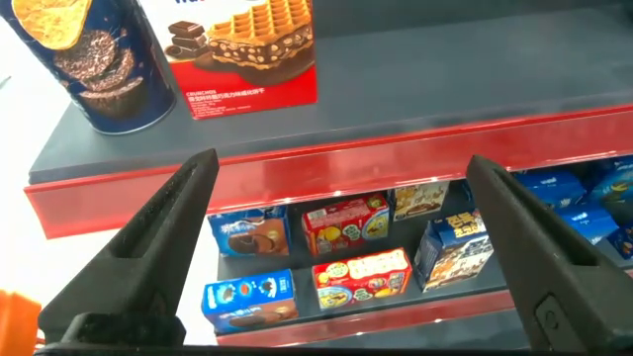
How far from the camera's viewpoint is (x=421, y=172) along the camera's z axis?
22.5cm

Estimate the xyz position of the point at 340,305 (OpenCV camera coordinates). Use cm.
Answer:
(3.7, 18.3, 48.2)

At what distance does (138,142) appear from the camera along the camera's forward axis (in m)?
0.215

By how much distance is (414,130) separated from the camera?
0.215 meters

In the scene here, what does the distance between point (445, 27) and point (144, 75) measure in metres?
0.263

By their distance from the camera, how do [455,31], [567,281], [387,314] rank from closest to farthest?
[567,281] < [455,31] < [387,314]

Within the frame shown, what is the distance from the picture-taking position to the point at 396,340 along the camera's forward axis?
1.644 ft

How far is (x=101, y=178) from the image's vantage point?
0.201 meters

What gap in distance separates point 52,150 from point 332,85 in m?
0.198

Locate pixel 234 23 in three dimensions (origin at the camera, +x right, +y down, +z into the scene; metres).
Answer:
(-0.046, -0.090, 0.181)

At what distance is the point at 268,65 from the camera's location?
8.05 inches

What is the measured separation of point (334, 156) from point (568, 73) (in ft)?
0.647

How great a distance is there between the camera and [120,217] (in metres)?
0.213

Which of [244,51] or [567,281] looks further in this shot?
[244,51]

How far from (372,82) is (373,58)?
1.46 inches

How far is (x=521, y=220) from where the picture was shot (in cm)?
9.2

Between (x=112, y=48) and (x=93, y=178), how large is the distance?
0.262ft

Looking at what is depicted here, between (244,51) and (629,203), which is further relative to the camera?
(629,203)

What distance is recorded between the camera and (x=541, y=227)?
0.089m

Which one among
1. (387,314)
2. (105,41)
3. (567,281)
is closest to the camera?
(567,281)

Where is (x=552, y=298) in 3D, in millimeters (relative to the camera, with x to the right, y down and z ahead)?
(59, 29, 79)

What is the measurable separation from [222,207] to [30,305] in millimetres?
251

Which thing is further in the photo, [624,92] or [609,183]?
[609,183]
